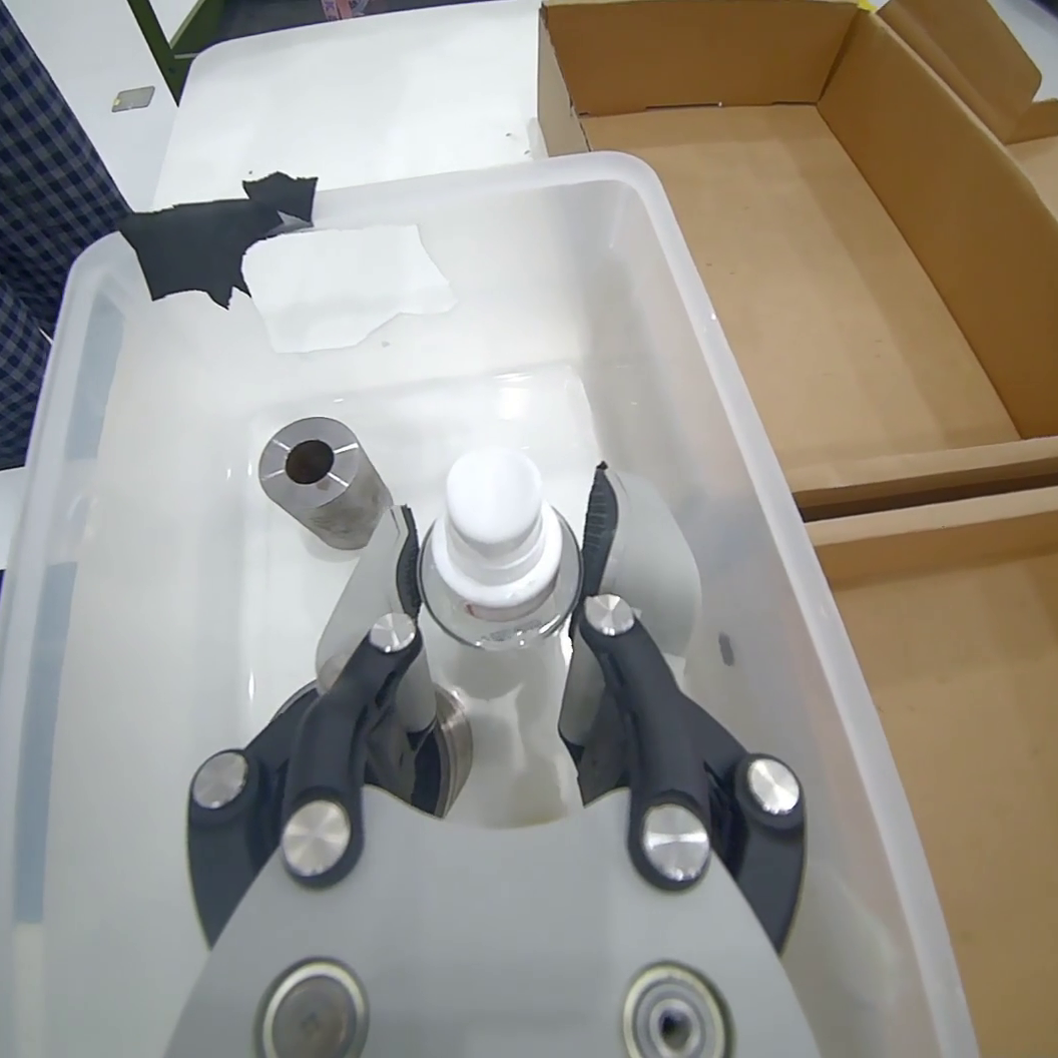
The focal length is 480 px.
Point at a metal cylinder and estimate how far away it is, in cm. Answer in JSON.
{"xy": [322, 487], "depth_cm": 17.0}
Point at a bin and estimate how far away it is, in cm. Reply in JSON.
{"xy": [692, 289], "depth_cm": 13.8}
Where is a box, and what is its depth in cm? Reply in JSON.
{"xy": [843, 302], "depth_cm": 25.0}
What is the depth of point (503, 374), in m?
0.24
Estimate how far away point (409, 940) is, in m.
0.05
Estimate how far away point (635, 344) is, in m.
0.18
